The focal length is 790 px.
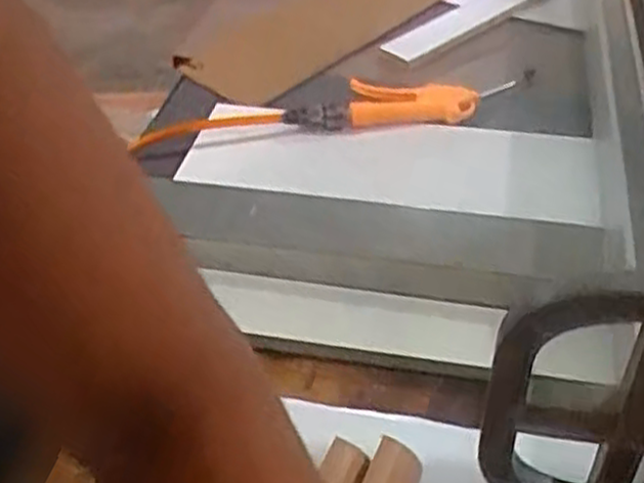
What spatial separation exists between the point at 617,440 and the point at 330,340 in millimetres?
238

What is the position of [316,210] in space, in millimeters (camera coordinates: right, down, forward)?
(-4, -25, 637)

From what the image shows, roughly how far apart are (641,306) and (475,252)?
0.288 metres

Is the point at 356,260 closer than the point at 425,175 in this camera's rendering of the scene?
Yes

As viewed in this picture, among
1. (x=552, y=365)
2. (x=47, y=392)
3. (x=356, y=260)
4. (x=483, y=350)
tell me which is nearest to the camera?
(x=47, y=392)

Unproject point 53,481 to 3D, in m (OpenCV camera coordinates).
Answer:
(-0.163, 0.147, 0.501)

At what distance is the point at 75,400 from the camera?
25.0 centimetres

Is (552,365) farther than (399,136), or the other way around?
(399,136)

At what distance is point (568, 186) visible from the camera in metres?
0.770

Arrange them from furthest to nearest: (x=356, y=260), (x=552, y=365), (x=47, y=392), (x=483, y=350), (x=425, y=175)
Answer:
(x=425, y=175) → (x=356, y=260) → (x=483, y=350) → (x=552, y=365) → (x=47, y=392)

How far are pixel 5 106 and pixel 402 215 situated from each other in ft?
1.413

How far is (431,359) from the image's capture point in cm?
55.5

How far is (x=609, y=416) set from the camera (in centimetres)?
37.1

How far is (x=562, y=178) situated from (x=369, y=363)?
319 mm

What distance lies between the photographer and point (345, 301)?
605mm

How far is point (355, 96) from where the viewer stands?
2.574 ft

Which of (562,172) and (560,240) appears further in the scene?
(562,172)

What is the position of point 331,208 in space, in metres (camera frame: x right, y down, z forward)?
(0.008, -0.027, 0.640)

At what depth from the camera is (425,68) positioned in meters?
0.860

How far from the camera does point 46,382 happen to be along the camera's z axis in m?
0.249

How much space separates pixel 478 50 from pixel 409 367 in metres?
0.472

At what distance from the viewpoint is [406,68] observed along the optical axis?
85.3 centimetres

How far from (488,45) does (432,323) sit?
1.471 feet
